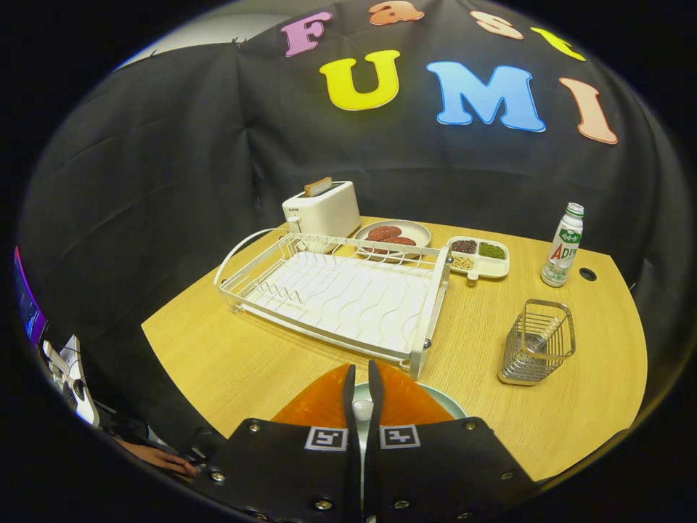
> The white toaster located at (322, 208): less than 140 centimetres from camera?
yes
